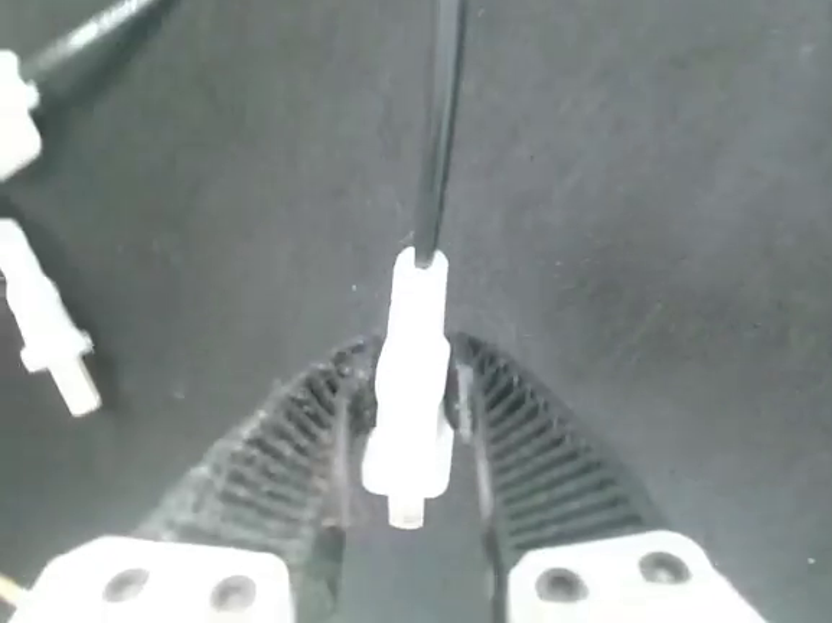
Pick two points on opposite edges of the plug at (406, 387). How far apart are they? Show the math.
Actual size ≈ 1.3 cm
Endpoints: (376, 383), (444, 392)
Apparent size = √((444 − 376)² + (392 − 383)²) = 69 px
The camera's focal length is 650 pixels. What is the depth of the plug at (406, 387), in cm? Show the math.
Depth = focal length × actual size ÷ apparent size = 650 × 1.3 ÷ 69 = 12.2 cm
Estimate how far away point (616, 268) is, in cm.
18.1
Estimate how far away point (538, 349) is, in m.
0.188
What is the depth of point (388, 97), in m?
0.168
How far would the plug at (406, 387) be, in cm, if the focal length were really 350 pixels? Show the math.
Depth = focal length × actual size ÷ apparent size = 350 × 1.3 ÷ 69 = 6.6 cm
